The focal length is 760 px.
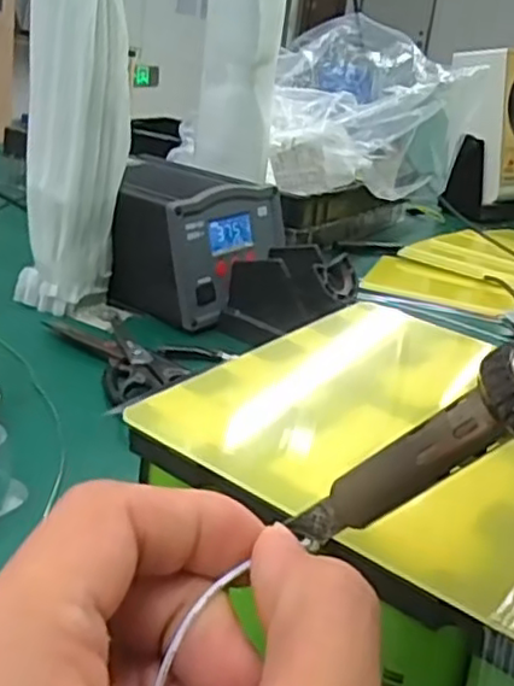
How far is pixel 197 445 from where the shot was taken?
20.8 cm

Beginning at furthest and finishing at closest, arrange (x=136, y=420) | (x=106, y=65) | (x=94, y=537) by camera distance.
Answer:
(x=106, y=65)
(x=136, y=420)
(x=94, y=537)

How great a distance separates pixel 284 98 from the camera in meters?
0.846

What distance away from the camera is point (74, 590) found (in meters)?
0.124

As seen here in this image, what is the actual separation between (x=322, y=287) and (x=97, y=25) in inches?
9.92

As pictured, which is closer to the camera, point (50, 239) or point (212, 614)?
point (212, 614)

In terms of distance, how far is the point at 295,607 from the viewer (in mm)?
136

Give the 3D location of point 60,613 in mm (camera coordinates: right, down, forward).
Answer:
(-29, 40, 119)

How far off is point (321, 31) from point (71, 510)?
0.897 meters

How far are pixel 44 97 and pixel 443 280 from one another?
1.576 feet

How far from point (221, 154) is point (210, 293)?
0.197 m

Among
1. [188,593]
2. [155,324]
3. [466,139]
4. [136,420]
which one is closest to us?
[188,593]

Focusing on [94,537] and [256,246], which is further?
[256,246]

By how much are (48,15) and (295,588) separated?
0.497 m

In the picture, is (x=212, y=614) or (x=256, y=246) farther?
(x=256, y=246)

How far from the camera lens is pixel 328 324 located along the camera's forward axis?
0.939 ft

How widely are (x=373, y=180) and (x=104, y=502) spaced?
0.754 m

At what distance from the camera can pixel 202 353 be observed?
0.569m

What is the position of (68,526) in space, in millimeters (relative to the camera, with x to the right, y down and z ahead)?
(-32, 31, 135)

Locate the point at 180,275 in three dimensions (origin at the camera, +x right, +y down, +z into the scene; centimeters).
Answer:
(-6.0, -5.4, 59.8)

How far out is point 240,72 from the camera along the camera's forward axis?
702 mm

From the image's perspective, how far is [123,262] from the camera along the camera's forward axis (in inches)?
25.11

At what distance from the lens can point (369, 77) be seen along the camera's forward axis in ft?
2.814
